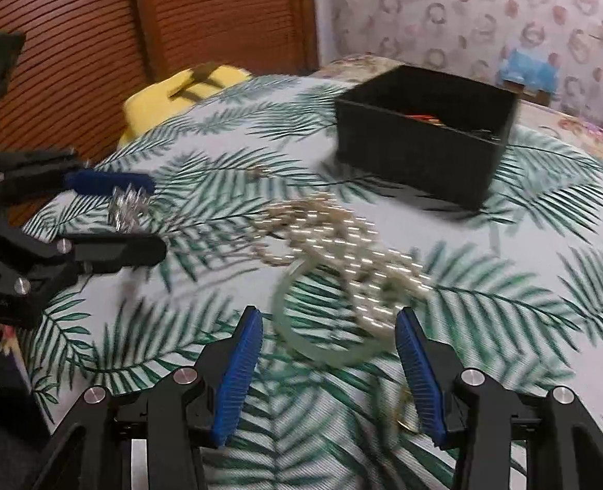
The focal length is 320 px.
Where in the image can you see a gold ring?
[401,415]

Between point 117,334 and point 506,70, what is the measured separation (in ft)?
7.04

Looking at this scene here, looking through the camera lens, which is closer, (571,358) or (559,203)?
(571,358)

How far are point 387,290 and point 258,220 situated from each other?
103 mm

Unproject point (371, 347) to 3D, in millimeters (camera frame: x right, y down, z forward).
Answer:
(33, 49, 144)

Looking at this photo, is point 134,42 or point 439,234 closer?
point 439,234

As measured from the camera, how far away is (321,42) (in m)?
2.03

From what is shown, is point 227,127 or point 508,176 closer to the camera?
point 508,176

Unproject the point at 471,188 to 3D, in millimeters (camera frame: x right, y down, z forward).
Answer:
(114, -38, 191)

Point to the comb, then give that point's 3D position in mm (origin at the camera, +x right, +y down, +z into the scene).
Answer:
[126,205], at (-95, -20, 153)

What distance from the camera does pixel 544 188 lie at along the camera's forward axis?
0.21m

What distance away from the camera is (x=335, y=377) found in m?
0.14

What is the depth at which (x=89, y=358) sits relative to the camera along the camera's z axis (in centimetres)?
15.9

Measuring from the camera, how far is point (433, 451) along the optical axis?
108 millimetres

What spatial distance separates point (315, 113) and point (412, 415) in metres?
0.32

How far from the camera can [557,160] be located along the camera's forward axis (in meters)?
0.23

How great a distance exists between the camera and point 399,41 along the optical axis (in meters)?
1.76

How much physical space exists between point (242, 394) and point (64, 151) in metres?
0.20

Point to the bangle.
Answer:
(318, 352)

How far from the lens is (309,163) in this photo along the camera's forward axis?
0.27 meters
